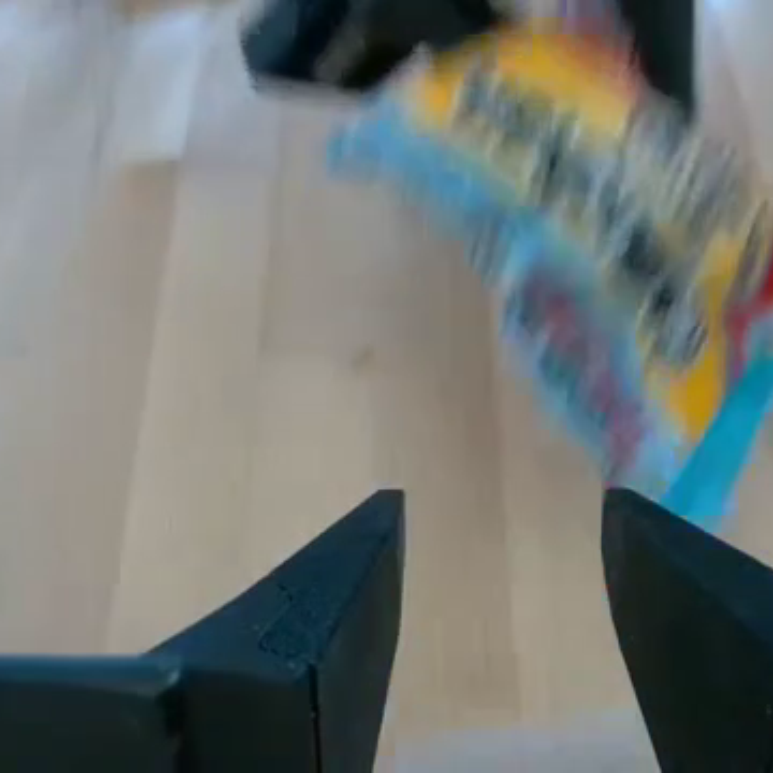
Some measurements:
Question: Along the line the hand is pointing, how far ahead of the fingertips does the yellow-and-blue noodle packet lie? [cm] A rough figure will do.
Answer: 5 cm.

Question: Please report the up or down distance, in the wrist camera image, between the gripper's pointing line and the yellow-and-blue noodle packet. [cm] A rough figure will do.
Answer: Up: 4 cm.

